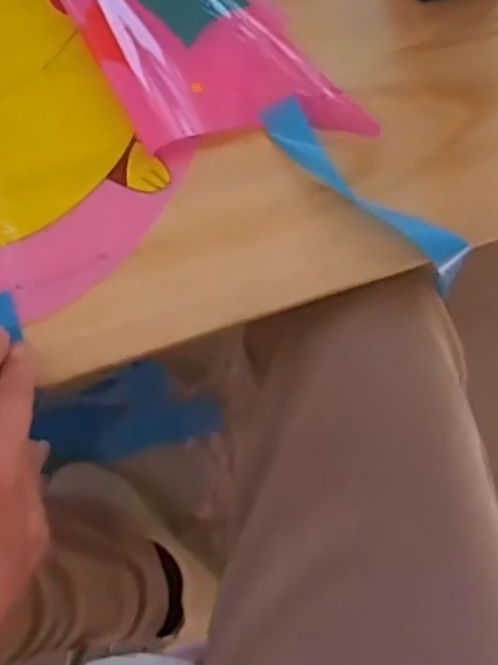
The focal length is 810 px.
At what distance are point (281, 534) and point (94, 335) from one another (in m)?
0.150

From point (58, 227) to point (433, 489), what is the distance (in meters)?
0.253

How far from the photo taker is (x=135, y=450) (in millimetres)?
927

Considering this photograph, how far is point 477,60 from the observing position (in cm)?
47.9

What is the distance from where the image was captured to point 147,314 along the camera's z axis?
0.470m

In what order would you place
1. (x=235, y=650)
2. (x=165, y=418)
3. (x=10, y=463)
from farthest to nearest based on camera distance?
(x=165, y=418) > (x=235, y=650) > (x=10, y=463)

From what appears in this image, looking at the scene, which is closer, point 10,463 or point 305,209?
point 10,463

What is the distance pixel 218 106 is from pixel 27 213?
0.421 ft

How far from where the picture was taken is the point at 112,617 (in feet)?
2.437

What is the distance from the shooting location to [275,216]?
472mm

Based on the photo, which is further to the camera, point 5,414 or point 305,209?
point 305,209

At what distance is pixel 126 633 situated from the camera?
29.77 inches

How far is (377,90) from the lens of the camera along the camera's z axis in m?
0.479

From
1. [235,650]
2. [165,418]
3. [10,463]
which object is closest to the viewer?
[10,463]

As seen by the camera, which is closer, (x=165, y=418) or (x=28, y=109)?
(x=28, y=109)

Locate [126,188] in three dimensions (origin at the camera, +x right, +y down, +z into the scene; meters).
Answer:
(-0.073, -0.086, 0.472)

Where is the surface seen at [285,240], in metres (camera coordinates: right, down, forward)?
(0.022, -0.055, 0.472)

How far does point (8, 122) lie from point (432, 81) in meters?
0.260

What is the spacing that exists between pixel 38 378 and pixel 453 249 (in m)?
0.247

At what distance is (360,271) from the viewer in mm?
470

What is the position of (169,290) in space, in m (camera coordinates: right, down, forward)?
(-0.046, -0.026, 0.471)

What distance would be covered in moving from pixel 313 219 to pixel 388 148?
0.064 meters

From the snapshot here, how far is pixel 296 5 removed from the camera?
0.480 metres
